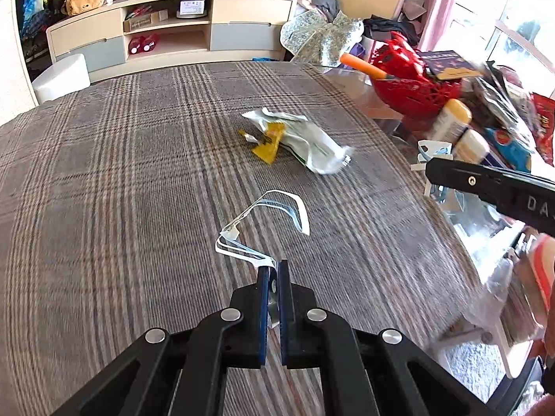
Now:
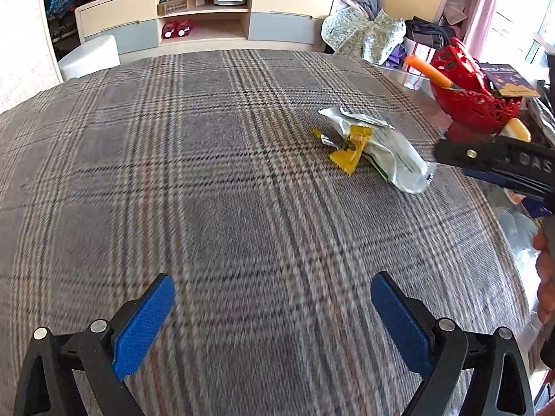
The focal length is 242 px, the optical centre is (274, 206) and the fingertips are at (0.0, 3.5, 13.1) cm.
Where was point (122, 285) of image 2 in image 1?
[90, 260]
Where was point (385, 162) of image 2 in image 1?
[302, 150]
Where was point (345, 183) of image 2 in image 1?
[265, 171]
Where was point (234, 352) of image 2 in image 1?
[169, 304]
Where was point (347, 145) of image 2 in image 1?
[265, 140]
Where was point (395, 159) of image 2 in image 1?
[310, 147]
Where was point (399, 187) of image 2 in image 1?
[313, 170]
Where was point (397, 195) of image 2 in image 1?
[315, 177]
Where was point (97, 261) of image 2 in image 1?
[73, 245]
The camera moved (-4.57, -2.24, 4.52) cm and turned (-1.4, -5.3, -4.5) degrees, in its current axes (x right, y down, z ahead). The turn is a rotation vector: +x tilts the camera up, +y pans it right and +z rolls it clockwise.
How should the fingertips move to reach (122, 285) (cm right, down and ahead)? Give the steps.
Match in image 1: (90, 260)
Lens distortion: too large to triangulate
Depth: about 13.3 cm
Right of the camera: about -10.2 cm
Down from the camera: about 5.3 cm
Offset = (right, down, depth) - fingertips = (-10.2, 5.3, 13.3) - (0.0, 3.5, 13.1) = (-10.2, 1.8, 0.2) cm
Would closing now pinch that exact spot? no
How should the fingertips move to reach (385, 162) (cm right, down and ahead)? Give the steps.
Match in image 1: (302, 150)
Lens distortion: too large to triangulate
Depth: about 21.0 cm
Right of the camera: about 10.6 cm
Down from the camera: about -4.2 cm
Offset = (right, down, depth) - fingertips = (10.6, -4.2, 21.0) - (0.0, 3.5, 13.1) = (10.6, -7.7, 7.9) cm
Would closing now pinch that exact spot? no
